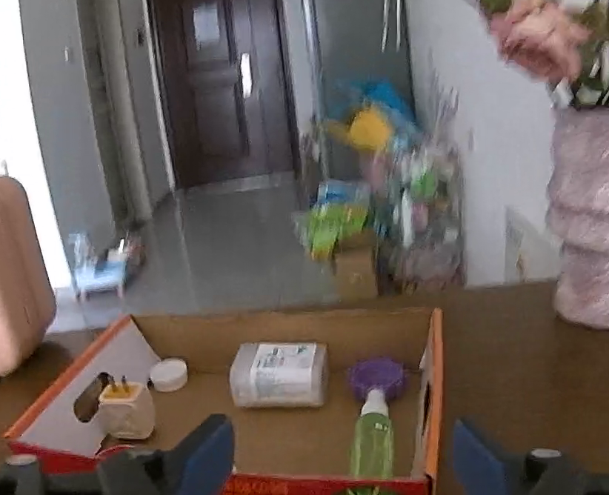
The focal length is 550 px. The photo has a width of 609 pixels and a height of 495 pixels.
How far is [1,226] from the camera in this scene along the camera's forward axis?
1.942 feet

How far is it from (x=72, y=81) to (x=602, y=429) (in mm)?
3424

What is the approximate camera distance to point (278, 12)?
14.805ft

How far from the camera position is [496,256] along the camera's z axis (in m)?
1.711

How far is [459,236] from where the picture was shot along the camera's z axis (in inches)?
85.75

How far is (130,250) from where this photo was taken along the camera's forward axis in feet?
10.464

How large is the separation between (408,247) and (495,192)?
59.8cm

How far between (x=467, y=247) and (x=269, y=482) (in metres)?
1.936

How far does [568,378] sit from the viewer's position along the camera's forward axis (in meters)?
0.475

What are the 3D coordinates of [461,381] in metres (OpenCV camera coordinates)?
(0.150, 0.128, 0.501)

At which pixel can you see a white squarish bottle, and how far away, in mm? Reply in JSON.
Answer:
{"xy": [277, 373], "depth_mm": 484}

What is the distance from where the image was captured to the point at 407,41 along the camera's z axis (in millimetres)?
2930

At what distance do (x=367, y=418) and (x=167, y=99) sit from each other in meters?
4.752

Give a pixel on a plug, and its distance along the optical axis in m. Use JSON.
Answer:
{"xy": [127, 408], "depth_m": 0.452}

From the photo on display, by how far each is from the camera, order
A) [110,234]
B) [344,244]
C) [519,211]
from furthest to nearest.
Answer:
[110,234] → [344,244] → [519,211]

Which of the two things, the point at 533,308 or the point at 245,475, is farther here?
the point at 533,308

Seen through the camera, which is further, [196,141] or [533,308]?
[196,141]

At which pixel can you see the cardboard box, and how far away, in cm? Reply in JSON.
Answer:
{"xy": [435, 399], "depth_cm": 36.8}

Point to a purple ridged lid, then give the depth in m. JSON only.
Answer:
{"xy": [377, 377], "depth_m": 0.488}

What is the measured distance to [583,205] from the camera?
0.514m

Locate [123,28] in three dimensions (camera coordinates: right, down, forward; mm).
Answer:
(-1445, -1745, 3960)

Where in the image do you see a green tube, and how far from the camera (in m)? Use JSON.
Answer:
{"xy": [372, 440], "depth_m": 0.407}
